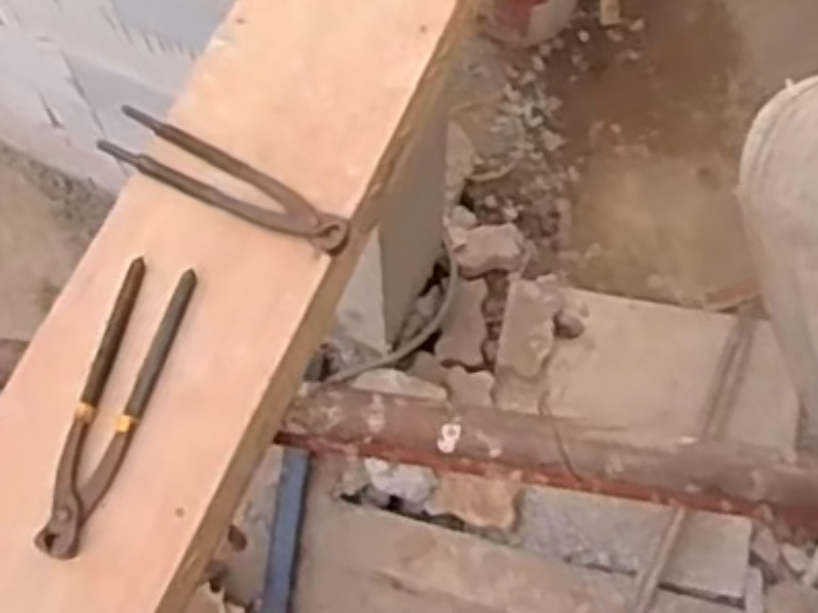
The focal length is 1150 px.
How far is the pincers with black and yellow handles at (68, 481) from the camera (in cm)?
82.3
